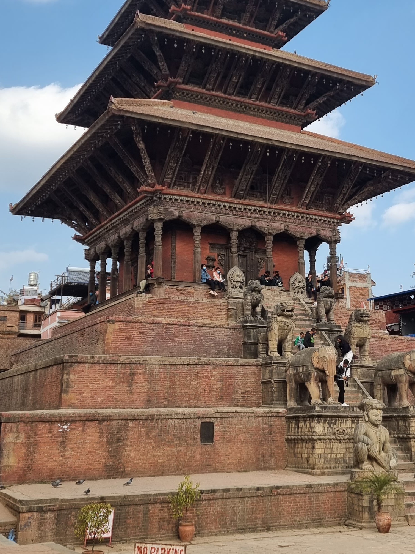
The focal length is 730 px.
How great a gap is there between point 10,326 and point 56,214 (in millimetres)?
31152

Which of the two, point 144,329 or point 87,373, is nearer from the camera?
point 87,373

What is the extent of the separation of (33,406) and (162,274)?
765 centimetres

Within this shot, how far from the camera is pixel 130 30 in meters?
26.2

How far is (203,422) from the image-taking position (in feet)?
53.2

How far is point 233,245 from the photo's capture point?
2662 cm

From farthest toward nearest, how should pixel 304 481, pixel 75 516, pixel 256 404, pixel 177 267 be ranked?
pixel 177 267
pixel 256 404
pixel 304 481
pixel 75 516

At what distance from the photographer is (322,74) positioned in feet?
95.9

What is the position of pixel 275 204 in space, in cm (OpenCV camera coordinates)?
(258, -275, 2764)

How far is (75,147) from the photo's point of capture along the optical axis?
26416mm

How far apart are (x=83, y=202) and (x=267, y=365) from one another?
50.3ft

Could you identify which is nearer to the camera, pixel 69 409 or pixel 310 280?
pixel 69 409

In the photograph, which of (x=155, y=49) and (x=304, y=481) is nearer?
(x=304, y=481)

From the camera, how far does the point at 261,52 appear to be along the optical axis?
2796 cm

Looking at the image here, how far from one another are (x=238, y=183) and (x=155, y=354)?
28.9 feet

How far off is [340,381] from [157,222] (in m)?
9.19

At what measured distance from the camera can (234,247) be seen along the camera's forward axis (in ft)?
87.3

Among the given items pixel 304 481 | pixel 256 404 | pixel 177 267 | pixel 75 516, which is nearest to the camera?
pixel 75 516

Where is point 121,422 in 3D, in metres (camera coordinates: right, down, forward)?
(-1.73, 2.95, 15.40)

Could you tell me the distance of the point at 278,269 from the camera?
28457 millimetres

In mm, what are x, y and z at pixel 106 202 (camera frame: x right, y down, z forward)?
(-4076, -3064, 29971)

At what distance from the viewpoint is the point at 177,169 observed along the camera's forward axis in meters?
25.8

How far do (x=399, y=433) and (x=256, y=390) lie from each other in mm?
3739
